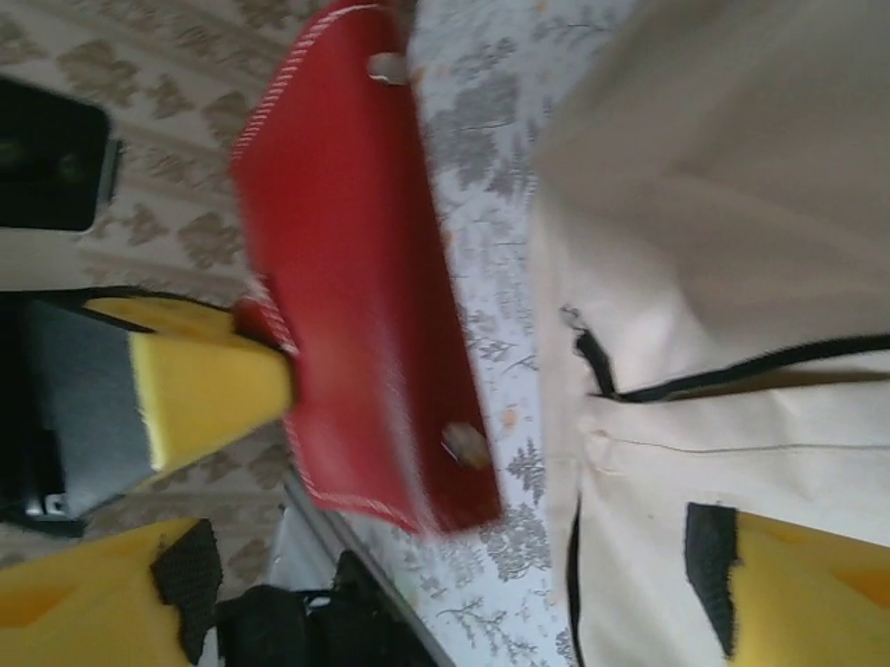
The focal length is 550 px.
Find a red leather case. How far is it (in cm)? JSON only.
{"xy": [353, 298], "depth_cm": 10.8}
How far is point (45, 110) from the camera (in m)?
0.155
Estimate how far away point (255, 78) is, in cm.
62.6
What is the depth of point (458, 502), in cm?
9.4
